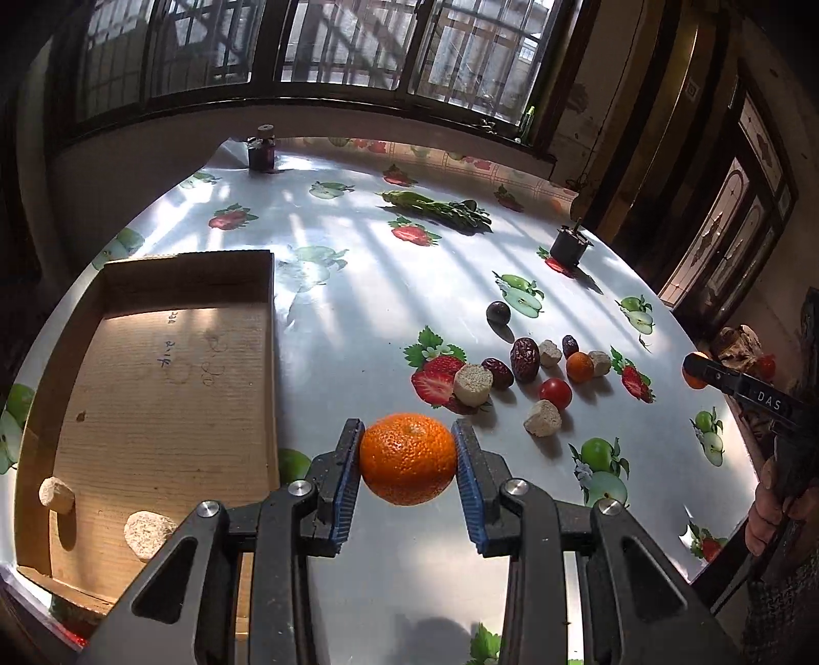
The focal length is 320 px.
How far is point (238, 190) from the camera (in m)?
0.45
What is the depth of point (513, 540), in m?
0.06
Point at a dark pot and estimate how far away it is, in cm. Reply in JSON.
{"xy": [567, 246], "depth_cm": 48.7}
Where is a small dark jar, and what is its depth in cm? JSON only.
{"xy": [261, 154], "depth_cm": 50.3}
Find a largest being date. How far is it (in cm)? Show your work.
Location: (525, 352)
Edge pixels: (522, 337), (527, 384)
Size in pixels = sqrt((527 - 522)^2 + (384 - 337)^2) = 47 px
Real size: about 4.4 cm
Distance from the camera = focal length * real size / size in pixels = 320 * 4.4 / 47 = 30.0 cm
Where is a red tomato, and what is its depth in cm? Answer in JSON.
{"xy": [554, 393], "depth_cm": 25.2}
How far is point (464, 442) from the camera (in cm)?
10.3
